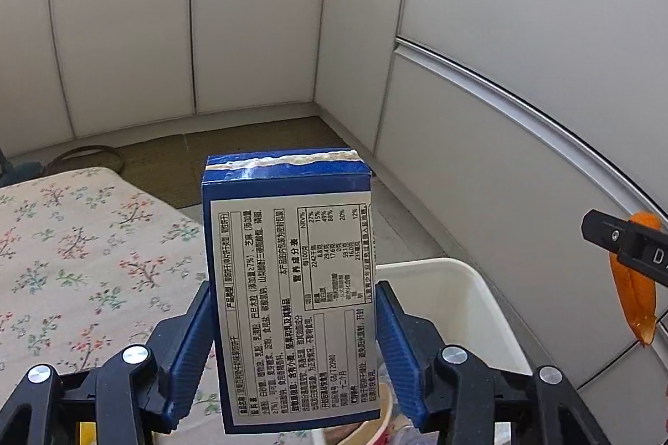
I need to know which is nearer the camera, the blue box or the white bin. Tell me briefly.
The blue box, it seems.
0.04 metres: is the blue box wider than that?
yes
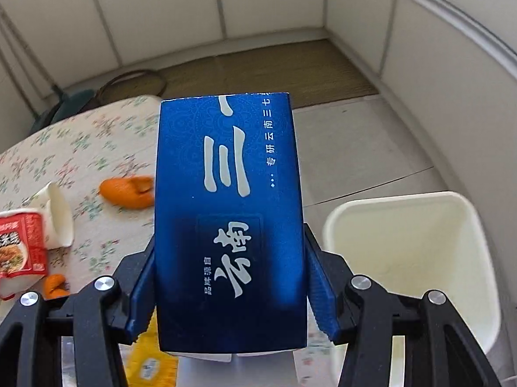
I need to know which is nearer the camera, the white bin or the noodle cup at (15, 249). Tell me briefly.
The noodle cup, it seems.
